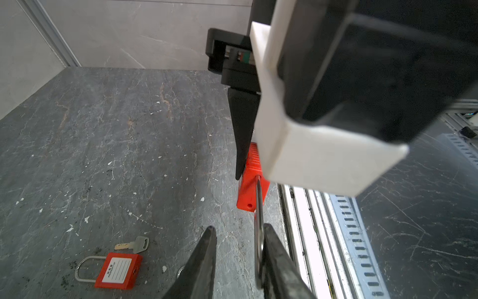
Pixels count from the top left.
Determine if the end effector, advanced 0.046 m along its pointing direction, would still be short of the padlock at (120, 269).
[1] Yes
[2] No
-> 1
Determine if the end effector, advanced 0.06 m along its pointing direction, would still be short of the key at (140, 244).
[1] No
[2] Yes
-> 2
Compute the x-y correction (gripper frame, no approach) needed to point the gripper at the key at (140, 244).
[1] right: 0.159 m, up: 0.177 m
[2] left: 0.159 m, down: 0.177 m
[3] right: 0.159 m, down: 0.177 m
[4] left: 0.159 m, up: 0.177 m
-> 2
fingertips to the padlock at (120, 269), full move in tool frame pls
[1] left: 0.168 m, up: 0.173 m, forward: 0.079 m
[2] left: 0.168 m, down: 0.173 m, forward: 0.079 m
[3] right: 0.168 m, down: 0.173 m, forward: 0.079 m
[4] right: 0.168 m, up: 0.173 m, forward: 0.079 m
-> 2
